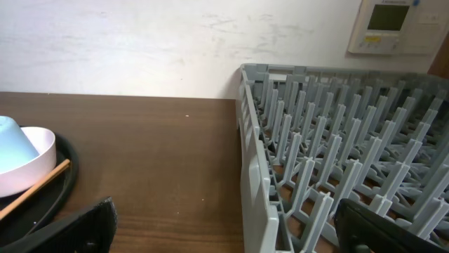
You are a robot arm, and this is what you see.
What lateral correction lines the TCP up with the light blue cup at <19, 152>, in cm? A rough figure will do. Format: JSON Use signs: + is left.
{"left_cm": 28}
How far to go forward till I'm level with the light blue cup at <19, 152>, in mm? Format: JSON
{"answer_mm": 189}
